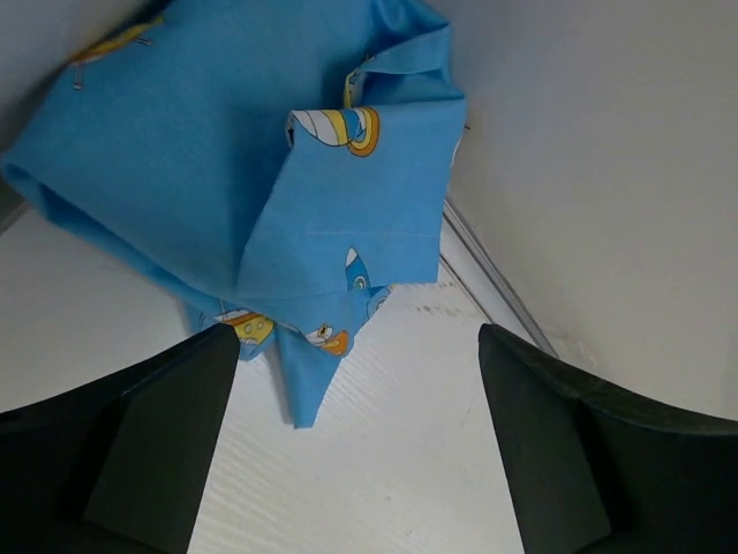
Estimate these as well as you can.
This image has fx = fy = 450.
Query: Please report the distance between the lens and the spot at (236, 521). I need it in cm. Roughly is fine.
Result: 24 centimeters
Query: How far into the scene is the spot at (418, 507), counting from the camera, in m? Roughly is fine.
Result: 0.32 meters
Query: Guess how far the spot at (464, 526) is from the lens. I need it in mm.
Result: 352 millimeters
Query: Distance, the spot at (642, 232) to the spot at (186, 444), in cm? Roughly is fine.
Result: 23 centimeters
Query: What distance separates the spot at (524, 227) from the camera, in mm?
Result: 289 millimeters
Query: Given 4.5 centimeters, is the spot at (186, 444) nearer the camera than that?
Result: Nope
